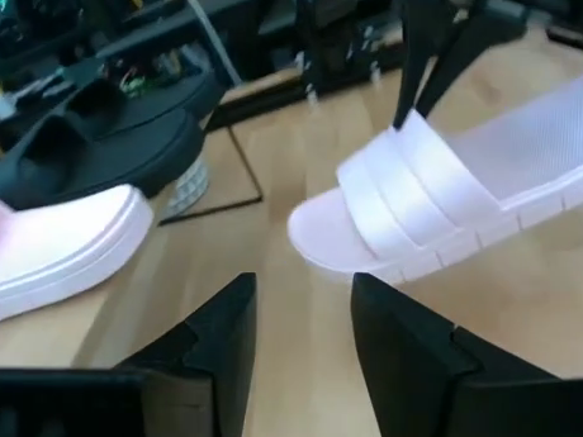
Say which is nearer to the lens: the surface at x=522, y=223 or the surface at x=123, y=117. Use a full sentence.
Of the surface at x=522, y=223 and the surface at x=123, y=117, the lower depth value goes to the surface at x=522, y=223.
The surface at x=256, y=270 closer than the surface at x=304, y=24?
Yep
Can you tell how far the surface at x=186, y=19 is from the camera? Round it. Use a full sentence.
The surface at x=186, y=19 is at a depth of 95 cm.
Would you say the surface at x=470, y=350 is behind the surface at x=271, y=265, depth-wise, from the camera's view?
Nope
